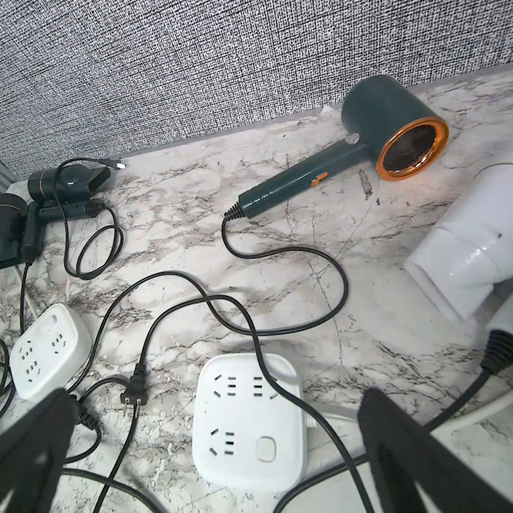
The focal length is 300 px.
Is the target, the white dryer located at (501,212), left or right of where the fingers are?
Right.
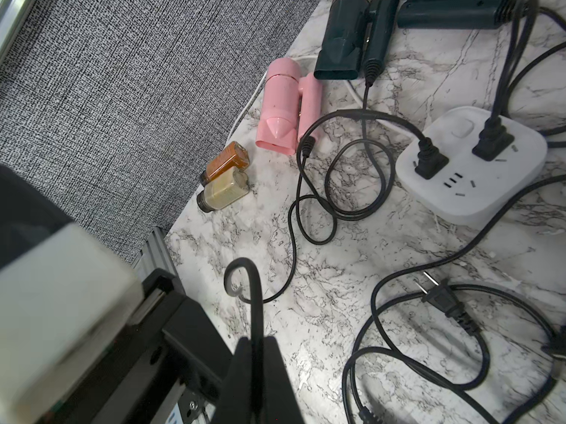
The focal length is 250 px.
Is the target, the white power strip located at (469,164), left or right of where the fingers are?
Right.
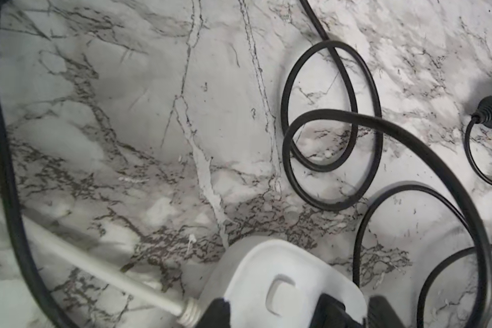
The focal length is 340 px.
Is the target, the strip located at (266,262), left or right of where the fingers are?
Left.
